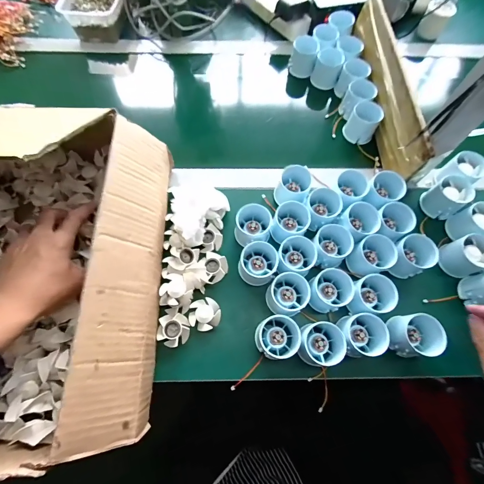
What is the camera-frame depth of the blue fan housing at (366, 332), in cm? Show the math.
Edge pixels: (337, 326), (386, 326)
Physical size across the line of sight ≈ 6.5 cm
Size in the image = 386 - 337 = 49 px
Focal length ≈ 280 px
Distance from the camera = focal length · physical size / size in the image = 280 · 6.5 / 49 = 37.1 cm
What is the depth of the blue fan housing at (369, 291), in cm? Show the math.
Edge pixels: (347, 305), (396, 305)
Physical size across the line of sight ≈ 7.0 cm
Size in the image = 396 - 347 = 49 px
Distance from the camera = focal length · physical size / size in the image = 280 · 7.0 / 49 = 40.0 cm
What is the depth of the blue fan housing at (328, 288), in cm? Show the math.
Edge pixels: (310, 290), (354, 290)
Physical size across the line of sight ≈ 6.1 cm
Size in the image = 354 - 310 = 44 px
Distance from the camera = focal length · physical size / size in the image = 280 · 6.1 / 44 = 38.8 cm
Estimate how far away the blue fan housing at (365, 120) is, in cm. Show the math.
Edge pixels: (375, 102), (351, 143)
Physical size across the line of sight ≈ 8.7 cm
Size in the image = √((375 - 351)² + (143 - 102)²) = 48 px
Distance from the camera = focal length · physical size / size in the image = 280 · 8.7 / 48 = 50.8 cm
